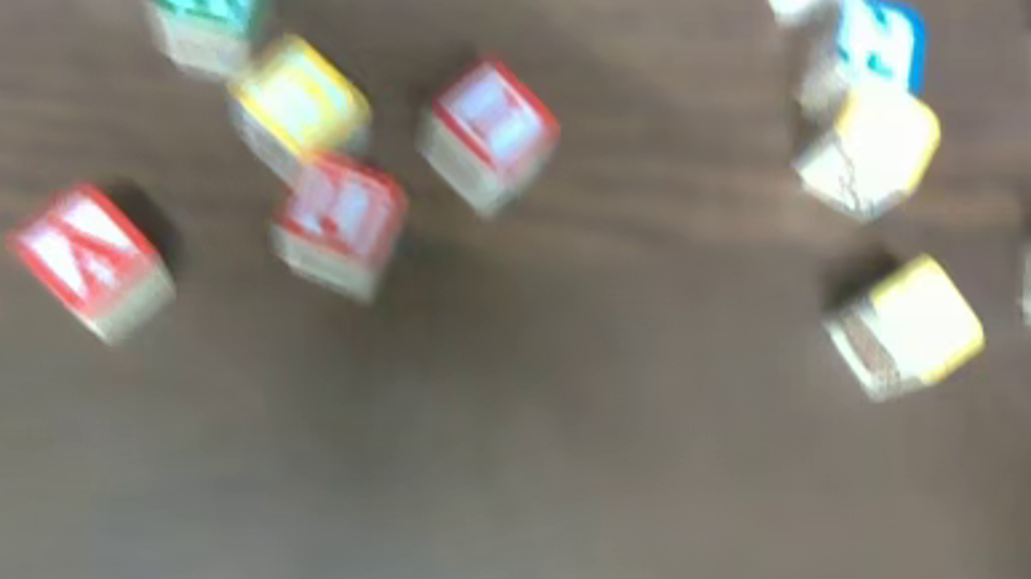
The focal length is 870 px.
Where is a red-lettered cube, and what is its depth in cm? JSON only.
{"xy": [490, 126], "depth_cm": 27.8}
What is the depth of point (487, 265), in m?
0.303
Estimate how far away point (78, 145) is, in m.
0.289
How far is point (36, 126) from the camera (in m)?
0.288
